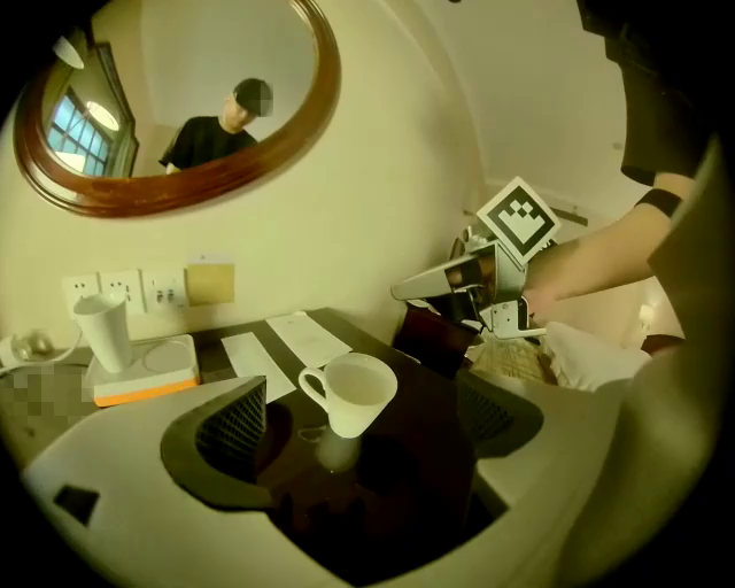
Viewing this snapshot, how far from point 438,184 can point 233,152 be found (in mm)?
1223

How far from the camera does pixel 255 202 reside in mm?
332

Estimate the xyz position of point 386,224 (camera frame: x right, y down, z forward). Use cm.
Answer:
(11.0, -29.5, 73.2)

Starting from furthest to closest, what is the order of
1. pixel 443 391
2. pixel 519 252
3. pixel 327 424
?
pixel 443 391 > pixel 327 424 > pixel 519 252

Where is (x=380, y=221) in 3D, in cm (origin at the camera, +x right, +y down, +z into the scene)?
(8.1, -29.5, 69.4)

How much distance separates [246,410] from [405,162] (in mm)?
965

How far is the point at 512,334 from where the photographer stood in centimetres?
15.0

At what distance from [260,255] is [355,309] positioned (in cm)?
44.9

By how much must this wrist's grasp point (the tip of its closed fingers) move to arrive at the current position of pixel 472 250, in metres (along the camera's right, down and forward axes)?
(0.105, -0.094, 0.046)

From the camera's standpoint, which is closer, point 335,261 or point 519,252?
point 519,252

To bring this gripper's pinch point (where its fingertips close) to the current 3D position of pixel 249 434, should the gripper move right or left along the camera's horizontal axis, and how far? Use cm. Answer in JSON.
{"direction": "left", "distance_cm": 7.0}

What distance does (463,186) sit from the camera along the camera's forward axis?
60.86 inches

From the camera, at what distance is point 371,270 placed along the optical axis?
74.5 cm

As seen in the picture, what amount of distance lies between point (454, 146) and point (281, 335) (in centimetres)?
182.5

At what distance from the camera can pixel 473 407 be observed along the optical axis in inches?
3.05

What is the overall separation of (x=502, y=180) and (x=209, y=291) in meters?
4.149

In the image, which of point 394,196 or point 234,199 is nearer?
point 234,199

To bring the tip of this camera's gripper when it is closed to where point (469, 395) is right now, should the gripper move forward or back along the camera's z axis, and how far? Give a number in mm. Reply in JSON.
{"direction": "back", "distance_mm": 27}

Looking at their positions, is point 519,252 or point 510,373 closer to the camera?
point 519,252

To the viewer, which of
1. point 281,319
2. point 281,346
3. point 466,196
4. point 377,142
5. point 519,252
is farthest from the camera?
point 466,196

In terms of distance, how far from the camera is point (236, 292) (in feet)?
1.178

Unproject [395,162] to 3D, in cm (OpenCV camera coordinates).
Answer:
(15.0, -56.4, 65.0)

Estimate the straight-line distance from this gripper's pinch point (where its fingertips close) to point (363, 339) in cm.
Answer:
33.1

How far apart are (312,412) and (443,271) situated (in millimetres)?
251

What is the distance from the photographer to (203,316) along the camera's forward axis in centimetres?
30.9

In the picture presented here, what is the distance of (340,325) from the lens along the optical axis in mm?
481

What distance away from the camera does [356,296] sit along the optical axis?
0.720m
